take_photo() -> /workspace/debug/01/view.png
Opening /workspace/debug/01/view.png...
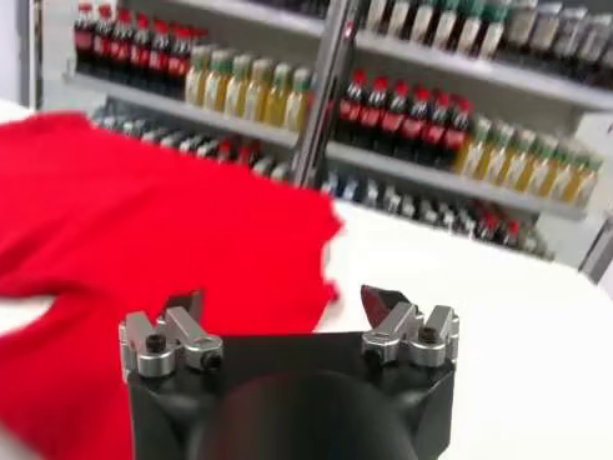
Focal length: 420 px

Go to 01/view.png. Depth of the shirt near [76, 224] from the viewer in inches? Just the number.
13.1
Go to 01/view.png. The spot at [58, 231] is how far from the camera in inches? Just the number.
12.7
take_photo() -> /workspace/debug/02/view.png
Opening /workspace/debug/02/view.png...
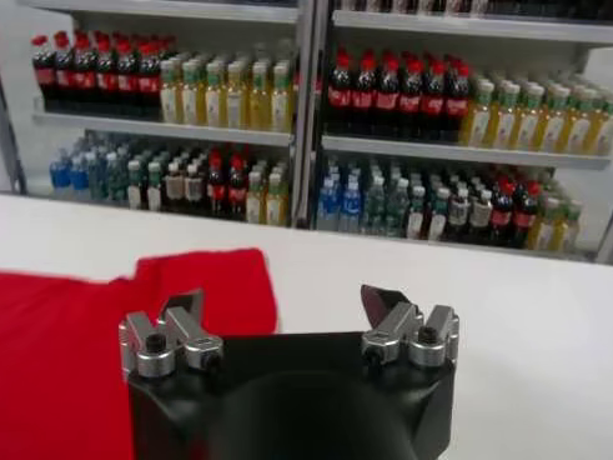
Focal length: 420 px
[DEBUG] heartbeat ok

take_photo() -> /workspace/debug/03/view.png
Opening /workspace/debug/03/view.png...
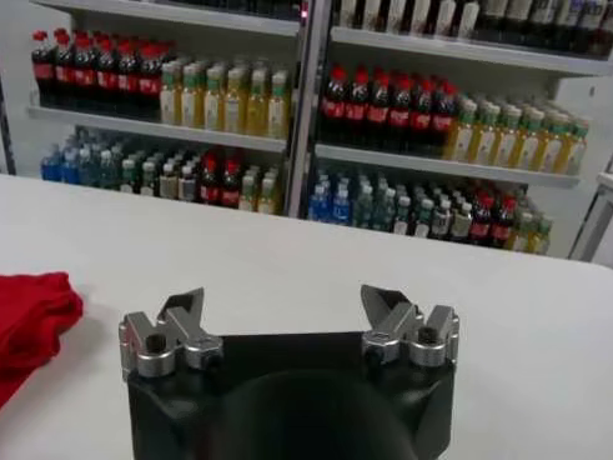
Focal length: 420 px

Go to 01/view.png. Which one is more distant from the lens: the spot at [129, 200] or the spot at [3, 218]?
spot at [129, 200]
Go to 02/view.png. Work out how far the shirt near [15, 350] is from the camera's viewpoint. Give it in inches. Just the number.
13.6
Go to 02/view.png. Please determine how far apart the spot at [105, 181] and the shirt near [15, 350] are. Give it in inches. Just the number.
49.3
